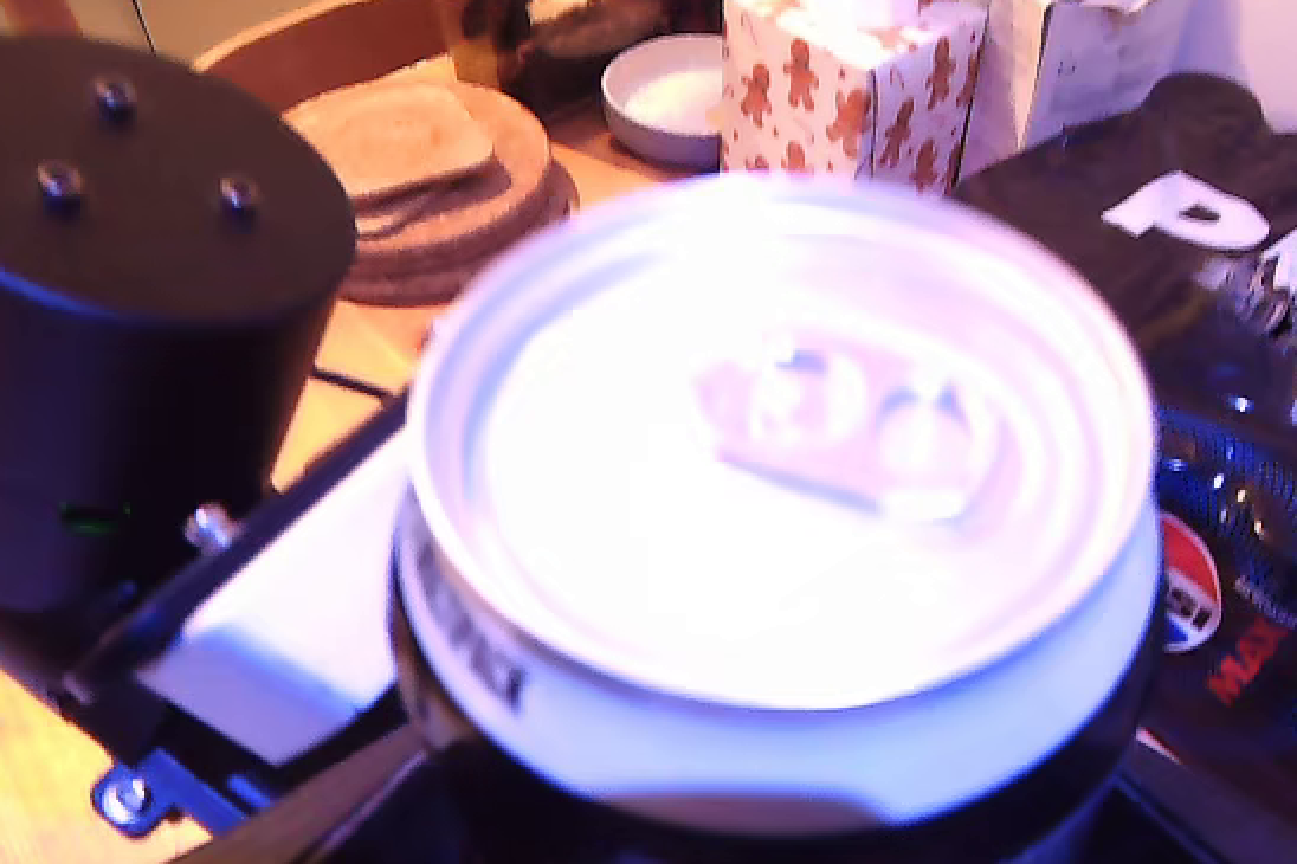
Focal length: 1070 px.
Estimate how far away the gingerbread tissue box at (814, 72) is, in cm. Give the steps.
True span ≈ 14.4 cm
Opposite edges: (724, 62), (973, 90)
Apparent span = sqrt((973 - 724)^2 + (90 - 62)^2) = 251 px
Depth = focal length * true span / apparent span = 1070 * 14.4 / 251 = 61.4 cm
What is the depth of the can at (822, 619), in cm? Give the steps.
True span ≈ 5.7 cm
Opposite edges: (398, 619), (1158, 619)
Apparent span = 1158 - 398 = 760 px
Depth = focal length * true span / apparent span = 1070 * 5.7 / 760 = 8.0 cm
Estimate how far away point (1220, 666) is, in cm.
39.4
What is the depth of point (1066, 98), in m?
0.583
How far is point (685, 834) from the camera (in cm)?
7.0
